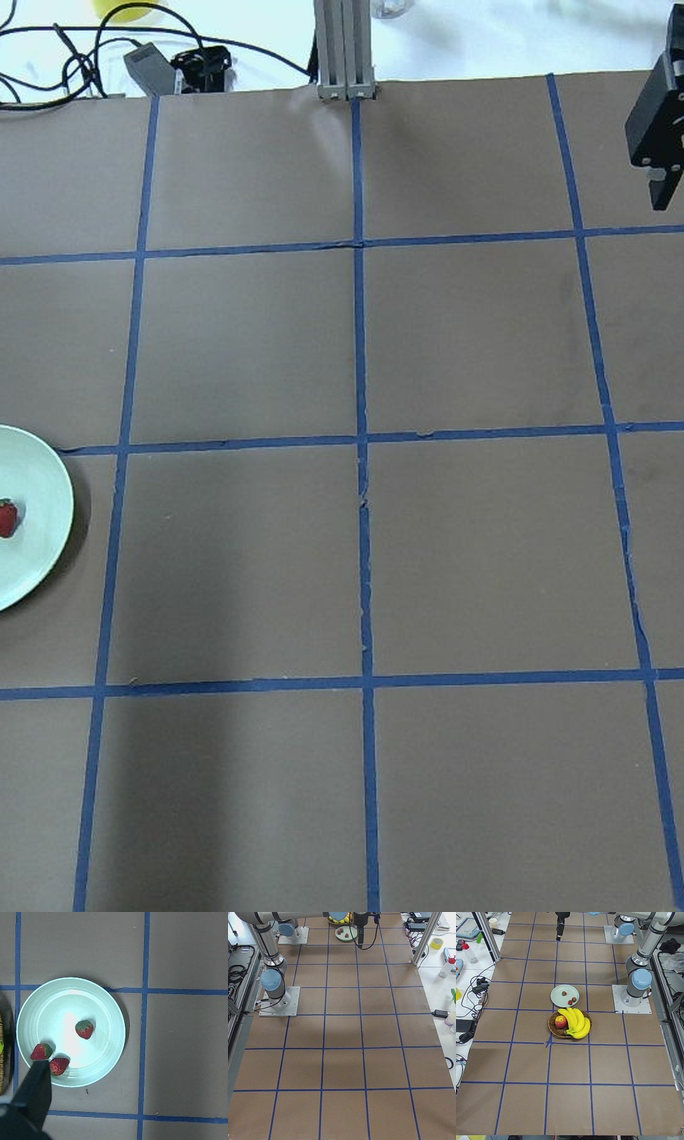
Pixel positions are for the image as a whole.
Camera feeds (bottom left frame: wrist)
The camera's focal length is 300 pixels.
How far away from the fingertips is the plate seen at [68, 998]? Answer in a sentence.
Measured from the fingertips, the plate seen at [68, 998] is 398 mm away.

